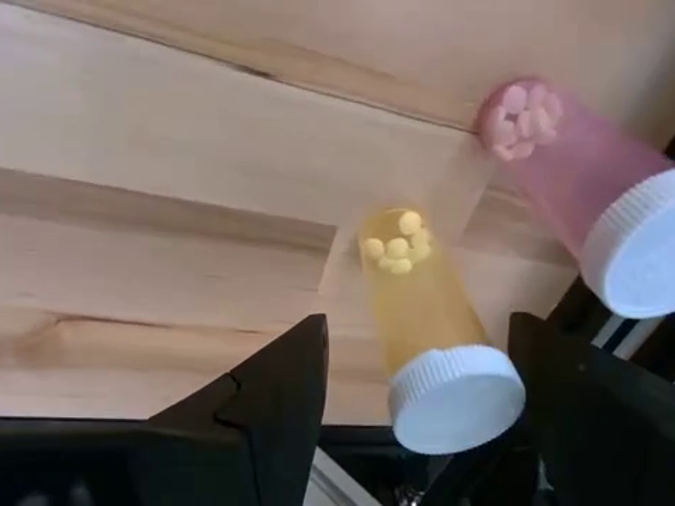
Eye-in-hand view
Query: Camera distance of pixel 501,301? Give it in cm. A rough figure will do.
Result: 16 centimetres.
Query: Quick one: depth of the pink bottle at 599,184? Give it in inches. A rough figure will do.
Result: 3 inches.
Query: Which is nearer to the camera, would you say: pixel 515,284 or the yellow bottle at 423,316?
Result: The yellow bottle at 423,316.
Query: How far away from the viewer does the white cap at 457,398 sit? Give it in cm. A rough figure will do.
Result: 8 centimetres.
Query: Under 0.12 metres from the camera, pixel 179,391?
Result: No.
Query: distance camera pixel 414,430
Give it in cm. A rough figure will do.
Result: 8 centimetres.
